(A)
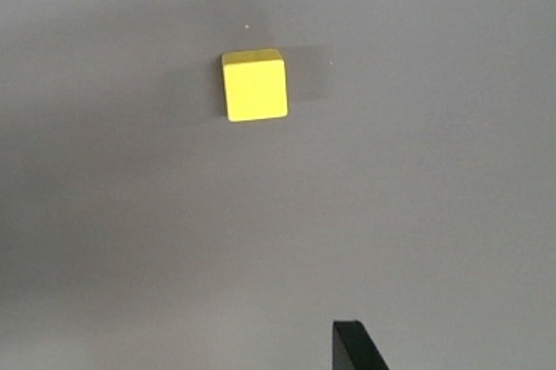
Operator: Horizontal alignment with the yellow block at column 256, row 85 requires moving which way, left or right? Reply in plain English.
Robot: Relative to my fingers, the yellow block at column 256, row 85 is on my right.
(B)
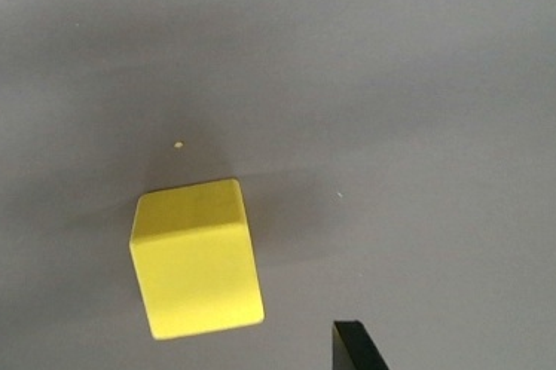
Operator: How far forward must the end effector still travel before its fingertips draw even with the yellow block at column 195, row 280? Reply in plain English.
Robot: Depth-wise, along the approach, the yellow block at column 195, row 280 lies in front of the fingers by 0.072 m.
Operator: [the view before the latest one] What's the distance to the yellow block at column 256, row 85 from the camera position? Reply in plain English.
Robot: The yellow block at column 256, row 85 has a depth from the camera of 0.467 m.
